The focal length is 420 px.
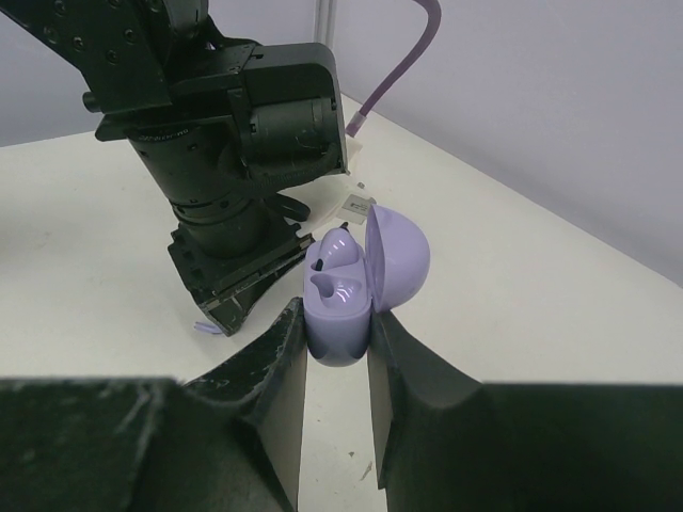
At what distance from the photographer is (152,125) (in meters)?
0.22

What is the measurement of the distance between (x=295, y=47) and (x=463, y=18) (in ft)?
1.71

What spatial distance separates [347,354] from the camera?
12.3cm

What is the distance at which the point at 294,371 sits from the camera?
96 millimetres

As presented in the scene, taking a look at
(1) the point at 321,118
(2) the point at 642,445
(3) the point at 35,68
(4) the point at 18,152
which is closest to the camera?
(2) the point at 642,445

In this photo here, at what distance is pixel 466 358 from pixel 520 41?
0.46m

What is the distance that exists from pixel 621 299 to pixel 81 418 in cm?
56.4

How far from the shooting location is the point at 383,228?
12.8 centimetres

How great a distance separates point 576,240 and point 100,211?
602 mm

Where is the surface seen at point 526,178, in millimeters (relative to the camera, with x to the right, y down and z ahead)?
(282, -123, 635)

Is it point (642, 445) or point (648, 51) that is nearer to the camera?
point (642, 445)

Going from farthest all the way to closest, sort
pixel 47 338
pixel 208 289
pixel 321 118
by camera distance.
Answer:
pixel 47 338 → pixel 208 289 → pixel 321 118

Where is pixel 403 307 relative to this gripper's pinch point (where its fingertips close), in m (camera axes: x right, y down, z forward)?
(0.064, 0.032, 0.276)

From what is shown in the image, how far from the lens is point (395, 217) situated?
0.13 meters

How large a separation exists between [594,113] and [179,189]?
536mm

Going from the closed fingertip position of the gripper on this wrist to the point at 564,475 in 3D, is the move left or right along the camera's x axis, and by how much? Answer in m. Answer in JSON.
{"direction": "right", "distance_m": 0.017}

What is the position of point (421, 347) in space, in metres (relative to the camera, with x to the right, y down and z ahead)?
(0.019, 0.021, 0.099)

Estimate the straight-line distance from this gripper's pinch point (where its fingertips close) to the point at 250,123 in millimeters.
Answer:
119

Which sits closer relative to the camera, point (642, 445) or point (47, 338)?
point (642, 445)

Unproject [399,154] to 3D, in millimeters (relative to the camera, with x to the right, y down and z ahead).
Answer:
(92, -171, 679)

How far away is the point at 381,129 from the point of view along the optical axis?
742mm

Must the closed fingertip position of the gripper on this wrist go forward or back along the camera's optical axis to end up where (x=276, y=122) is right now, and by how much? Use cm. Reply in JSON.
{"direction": "forward", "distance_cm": 6.5}

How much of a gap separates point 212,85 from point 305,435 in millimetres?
249

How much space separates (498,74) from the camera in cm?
61.3

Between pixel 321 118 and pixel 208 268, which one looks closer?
pixel 321 118

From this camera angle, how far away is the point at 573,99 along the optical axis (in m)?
0.55

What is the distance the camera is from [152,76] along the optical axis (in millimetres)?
185
